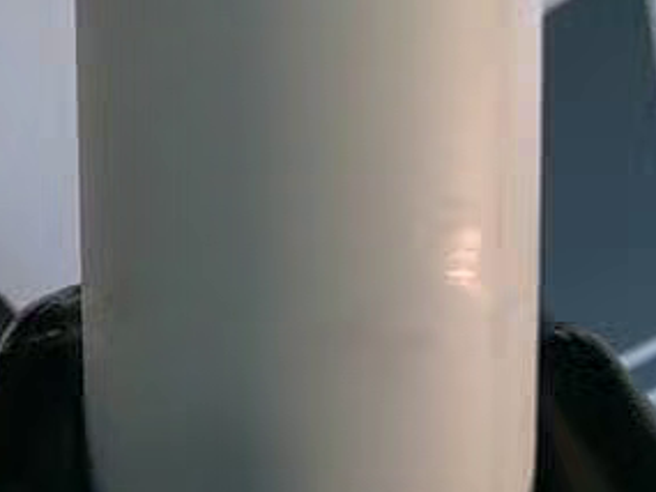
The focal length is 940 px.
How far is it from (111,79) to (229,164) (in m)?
0.01

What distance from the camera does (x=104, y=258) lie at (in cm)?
6.3

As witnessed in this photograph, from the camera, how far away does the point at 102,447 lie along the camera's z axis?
63 millimetres

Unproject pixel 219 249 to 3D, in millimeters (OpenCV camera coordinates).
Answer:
(-7, 0, 60)

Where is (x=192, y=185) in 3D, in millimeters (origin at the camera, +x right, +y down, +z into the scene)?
(-9, -4, 61)

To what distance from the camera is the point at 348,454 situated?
6.0 centimetres

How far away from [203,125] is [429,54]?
15 mm

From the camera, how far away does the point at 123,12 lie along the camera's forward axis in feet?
0.20

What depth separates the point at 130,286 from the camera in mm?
61

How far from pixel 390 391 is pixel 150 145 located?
22mm

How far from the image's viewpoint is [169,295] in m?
0.06

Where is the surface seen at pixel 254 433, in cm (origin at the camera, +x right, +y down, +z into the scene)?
(-0.5, 1.2, 5.9)

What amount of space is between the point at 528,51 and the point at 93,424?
0.04m

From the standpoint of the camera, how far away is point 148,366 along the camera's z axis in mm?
61

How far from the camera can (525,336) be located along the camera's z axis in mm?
67

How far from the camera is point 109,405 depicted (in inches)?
2.46
